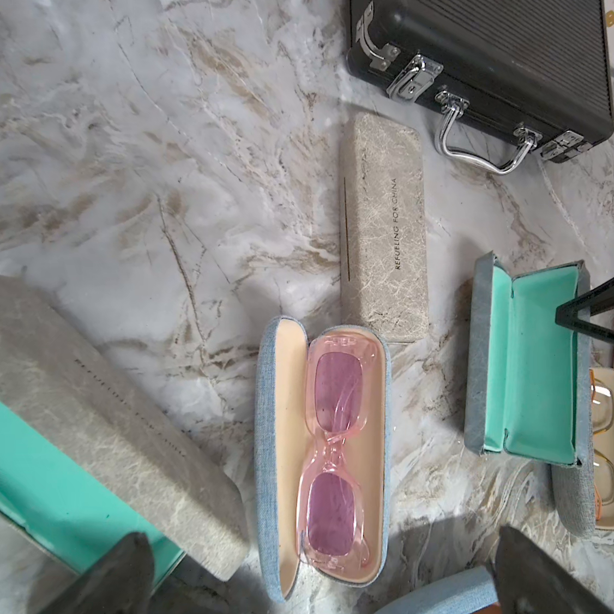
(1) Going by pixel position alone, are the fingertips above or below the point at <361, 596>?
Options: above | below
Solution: above
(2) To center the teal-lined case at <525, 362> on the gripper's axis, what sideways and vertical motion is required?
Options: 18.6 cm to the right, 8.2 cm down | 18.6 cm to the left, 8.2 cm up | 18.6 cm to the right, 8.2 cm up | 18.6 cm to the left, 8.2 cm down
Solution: 18.6 cm to the right, 8.2 cm down
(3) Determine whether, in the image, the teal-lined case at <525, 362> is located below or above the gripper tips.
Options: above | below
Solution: above
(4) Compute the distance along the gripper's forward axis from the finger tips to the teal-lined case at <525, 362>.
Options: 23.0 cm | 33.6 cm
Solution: 23.0 cm
